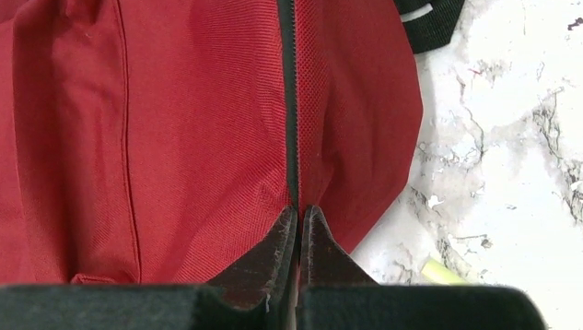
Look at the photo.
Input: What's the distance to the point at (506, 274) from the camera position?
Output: 216 millimeters
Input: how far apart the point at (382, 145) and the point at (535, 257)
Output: 110 millimeters
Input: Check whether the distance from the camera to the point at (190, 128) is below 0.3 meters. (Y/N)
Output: Y
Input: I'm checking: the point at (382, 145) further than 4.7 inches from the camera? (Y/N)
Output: Y
